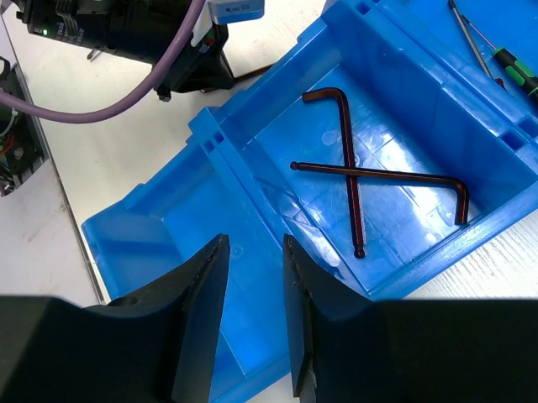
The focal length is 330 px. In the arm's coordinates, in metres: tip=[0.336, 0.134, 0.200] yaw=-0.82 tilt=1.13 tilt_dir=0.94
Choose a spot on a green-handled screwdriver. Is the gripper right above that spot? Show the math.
Green-handled screwdriver: pixel (519, 73)
Spot straight below the gripper: (334, 260)
Offset right in the picture ~ 0.163 m
Offset up in the picture ~ 0.151 m
Picture right, in the arm's axes = (cos(yaw), sin(yaw)) = (cos(-0.82), sin(-0.82)) = (0.682, -0.731)
Picture up, in the arm's axes = (-sin(yaw), cos(yaw)) = (0.731, 0.682)
Move = offset right * picture right + offset up * picture up = 0.163 * (0.682, -0.731) + 0.151 * (0.731, 0.682) = (0.222, -0.016) m
Goal = tip + move = (0.336, 0.134) + (0.222, -0.016) = (0.558, 0.118) m
Distance to move = sqrt(0.222**2 + (-0.016)**2) = 0.223 m
Lined up (within 0.02 m)? 0.223 >= 0.02, so no
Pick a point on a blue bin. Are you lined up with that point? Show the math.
Blue bin: pixel (429, 115)
Spot straight below the gripper: (334, 260)
Offset right in the picture ~ 0.088 m
Offset up in the picture ~ 0.106 m
Picture right, in the arm's axes = (cos(yaw), sin(yaw)) = (cos(-0.82), sin(-0.82)) = (0.682, -0.731)
Picture up, in the arm's axes = (-sin(yaw), cos(yaw)) = (0.731, 0.682)
Move = offset right * picture right + offset up * picture up = 0.088 * (0.682, -0.731) + 0.106 * (0.731, 0.682) = (0.138, 0.008) m
Goal = tip + move = (0.336, 0.134) + (0.138, 0.008) = (0.474, 0.142) m
Distance to move = sqrt(0.138**2 + 0.008**2) = 0.138 m
Lined up (within 0.02 m)? 0.138 >= 0.02, so no
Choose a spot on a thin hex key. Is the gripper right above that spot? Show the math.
Thin hex key: pixel (359, 172)
Spot straight below the gripper: (334, 260)
Offset right in the picture ~ 0.029 m
Offset up in the picture ~ 0.081 m
Picture right, in the arm's axes = (cos(yaw), sin(yaw)) = (cos(-0.82), sin(-0.82)) = (0.682, -0.731)
Picture up, in the arm's axes = (-sin(yaw), cos(yaw)) = (0.731, 0.682)
Move = offset right * picture right + offset up * picture up = 0.029 * (0.682, -0.731) + 0.081 * (0.731, 0.682) = (0.079, 0.034) m
Goal = tip + move = (0.336, 0.134) + (0.079, 0.034) = (0.415, 0.168) m
Distance to move = sqrt(0.079**2 + 0.034**2) = 0.086 m
Lined up (within 0.02 m)? 0.086 >= 0.02, so no
